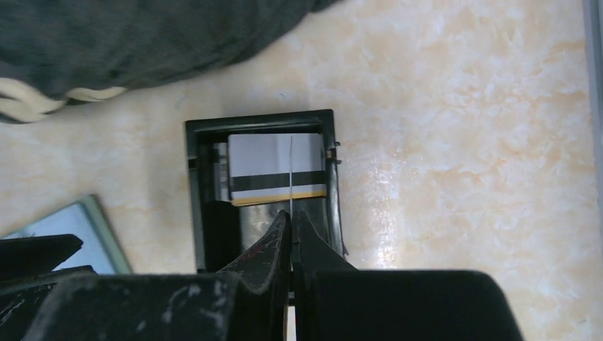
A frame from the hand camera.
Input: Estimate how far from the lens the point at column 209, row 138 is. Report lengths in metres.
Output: 0.261 metres
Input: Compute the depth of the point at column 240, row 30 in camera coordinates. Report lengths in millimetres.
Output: 247 millimetres
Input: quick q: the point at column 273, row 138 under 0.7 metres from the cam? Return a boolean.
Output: True
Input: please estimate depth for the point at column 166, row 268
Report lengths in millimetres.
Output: 331 millimetres
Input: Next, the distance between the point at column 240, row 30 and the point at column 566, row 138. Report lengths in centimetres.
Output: 33.9 centimetres
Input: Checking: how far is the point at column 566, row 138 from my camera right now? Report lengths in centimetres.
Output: 31.4 centimetres
